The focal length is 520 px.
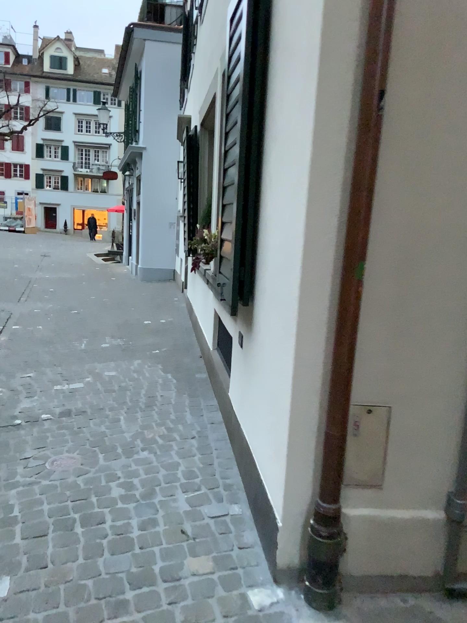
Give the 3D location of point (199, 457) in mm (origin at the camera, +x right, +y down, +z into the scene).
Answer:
(-180, 830, 2799)

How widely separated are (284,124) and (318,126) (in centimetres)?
49

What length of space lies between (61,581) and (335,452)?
1080mm

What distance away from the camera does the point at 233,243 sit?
2.42 m

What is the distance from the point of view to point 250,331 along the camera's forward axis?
247 centimetres

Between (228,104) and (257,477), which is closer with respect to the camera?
(257,477)

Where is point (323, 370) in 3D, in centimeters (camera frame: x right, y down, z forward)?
(30, 21, 169)

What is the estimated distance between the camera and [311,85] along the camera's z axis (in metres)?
1.58

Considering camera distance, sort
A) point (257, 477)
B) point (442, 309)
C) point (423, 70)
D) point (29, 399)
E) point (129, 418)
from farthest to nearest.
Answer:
point (29, 399), point (129, 418), point (257, 477), point (442, 309), point (423, 70)

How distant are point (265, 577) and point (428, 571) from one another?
0.58 meters

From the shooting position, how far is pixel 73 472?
2.60 metres

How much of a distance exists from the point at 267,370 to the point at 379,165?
917mm

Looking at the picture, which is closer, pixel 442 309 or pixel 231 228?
pixel 442 309

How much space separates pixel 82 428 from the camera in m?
3.14

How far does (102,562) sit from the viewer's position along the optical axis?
1931 millimetres

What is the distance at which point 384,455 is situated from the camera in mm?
1750

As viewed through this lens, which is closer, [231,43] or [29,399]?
[231,43]

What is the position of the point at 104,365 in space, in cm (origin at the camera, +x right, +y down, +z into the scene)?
(-109, 52, 441)

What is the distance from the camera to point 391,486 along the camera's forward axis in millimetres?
1769

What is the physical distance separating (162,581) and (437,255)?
1469 mm

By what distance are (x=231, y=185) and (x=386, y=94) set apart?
103cm

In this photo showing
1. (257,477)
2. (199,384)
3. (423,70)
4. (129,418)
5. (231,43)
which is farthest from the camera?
(199,384)

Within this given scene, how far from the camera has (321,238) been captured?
5.30 ft
